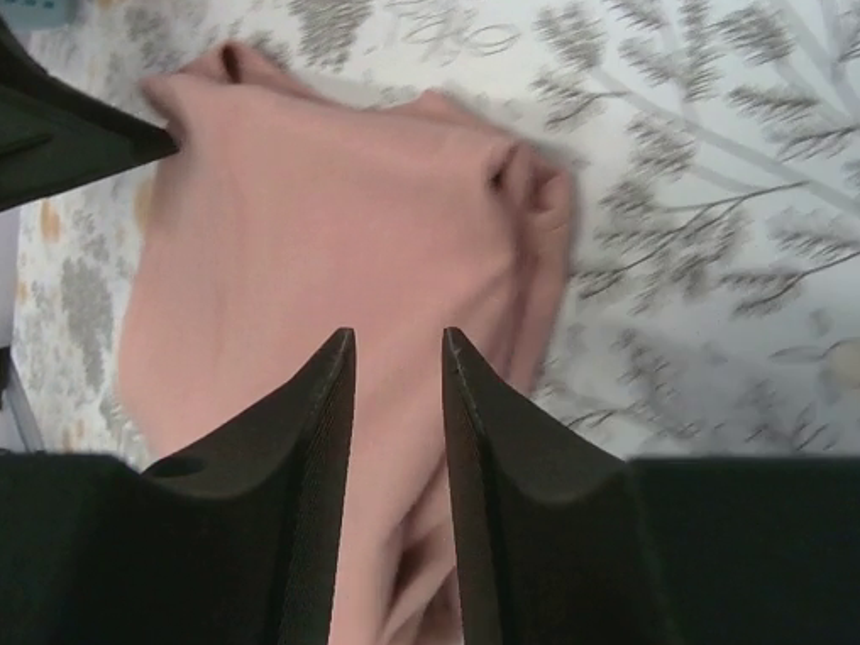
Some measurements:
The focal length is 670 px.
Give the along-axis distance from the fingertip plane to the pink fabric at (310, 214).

About 91 mm.

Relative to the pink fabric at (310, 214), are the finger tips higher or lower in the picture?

Lower.

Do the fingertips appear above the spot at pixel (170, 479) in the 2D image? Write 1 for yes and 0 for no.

1.

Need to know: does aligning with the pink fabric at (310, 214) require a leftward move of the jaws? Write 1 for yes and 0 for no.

1

